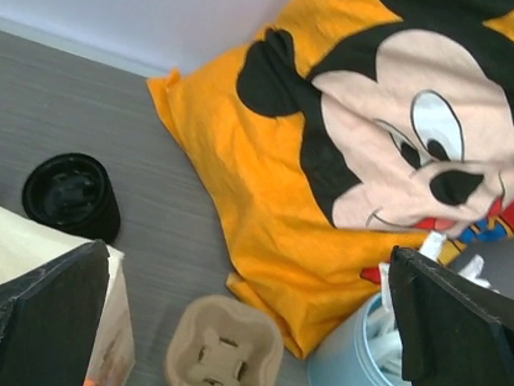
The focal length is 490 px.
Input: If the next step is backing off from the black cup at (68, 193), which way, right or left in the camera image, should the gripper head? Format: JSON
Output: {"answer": "right"}
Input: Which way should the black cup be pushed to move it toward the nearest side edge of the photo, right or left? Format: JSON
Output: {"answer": "left"}
